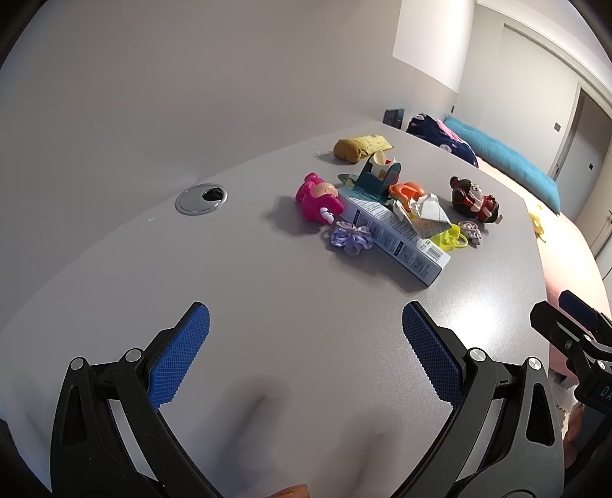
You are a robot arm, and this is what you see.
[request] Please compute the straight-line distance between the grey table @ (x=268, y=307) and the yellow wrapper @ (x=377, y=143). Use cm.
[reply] 37.1 centimetres
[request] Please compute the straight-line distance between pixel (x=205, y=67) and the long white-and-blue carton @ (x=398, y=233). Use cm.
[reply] 28.1 centimetres
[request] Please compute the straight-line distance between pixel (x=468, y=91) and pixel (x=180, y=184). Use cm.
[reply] 327.4 centimetres
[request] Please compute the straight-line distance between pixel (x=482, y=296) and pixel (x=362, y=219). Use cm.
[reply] 16.4 centimetres
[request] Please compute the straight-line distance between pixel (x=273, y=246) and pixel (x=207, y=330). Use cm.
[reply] 12.7 centimetres
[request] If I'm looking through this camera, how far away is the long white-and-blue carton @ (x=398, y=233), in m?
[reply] 0.216 metres
